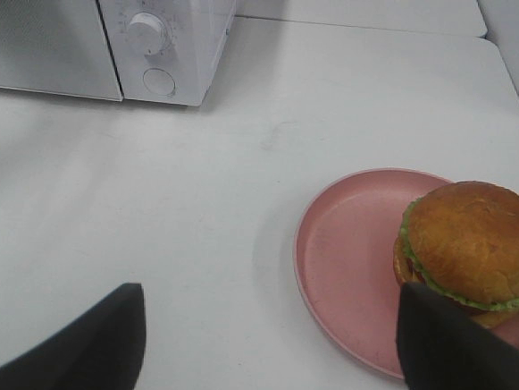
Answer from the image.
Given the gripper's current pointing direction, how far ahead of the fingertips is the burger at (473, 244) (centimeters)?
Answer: 17.2cm
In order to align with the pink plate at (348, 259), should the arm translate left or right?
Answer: right
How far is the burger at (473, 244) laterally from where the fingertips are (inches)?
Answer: 5.6in right
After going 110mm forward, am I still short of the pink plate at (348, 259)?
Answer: yes
